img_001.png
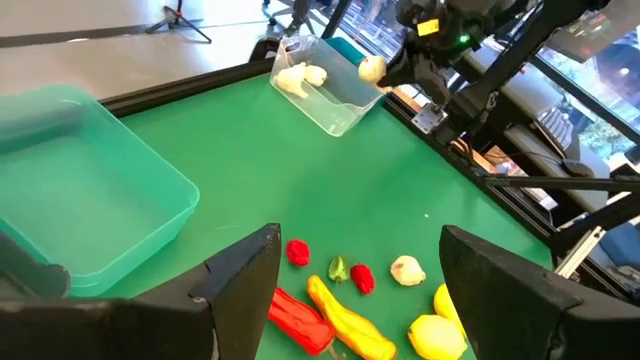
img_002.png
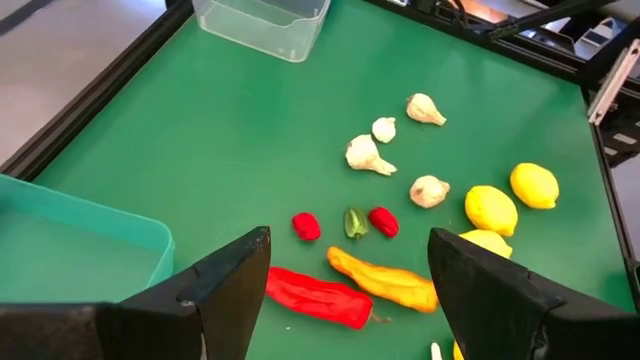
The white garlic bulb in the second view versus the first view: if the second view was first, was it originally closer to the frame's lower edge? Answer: Yes.
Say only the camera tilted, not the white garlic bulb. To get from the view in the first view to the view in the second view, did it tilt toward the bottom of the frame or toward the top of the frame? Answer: Toward the top of the frame.
